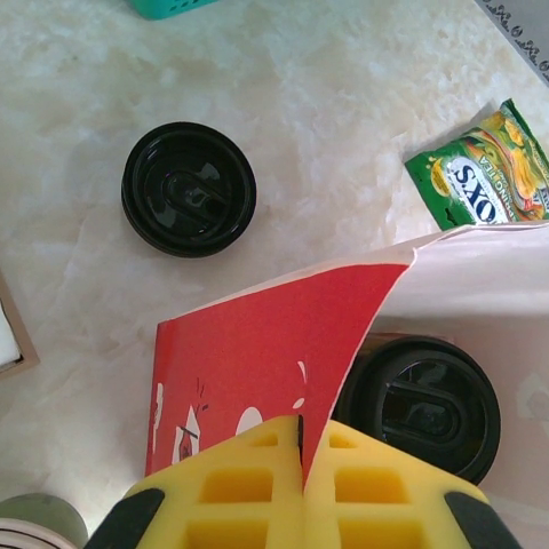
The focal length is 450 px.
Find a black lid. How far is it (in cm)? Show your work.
Pixel: (188, 191)
Endpoints: (124, 169), (253, 212)
Span in pixels = sqrt((253 - 124)**2 + (212 - 169)**2) = 136 px
Actual span ~ 8.9 cm
Depth = focal length * actual span / span in pixels = 450 * 8.9 / 136 = 29.4 cm
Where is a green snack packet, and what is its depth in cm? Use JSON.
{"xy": [493, 176], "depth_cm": 42.5}
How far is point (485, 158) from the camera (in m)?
0.426
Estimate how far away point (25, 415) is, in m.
0.274
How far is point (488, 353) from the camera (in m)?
0.292
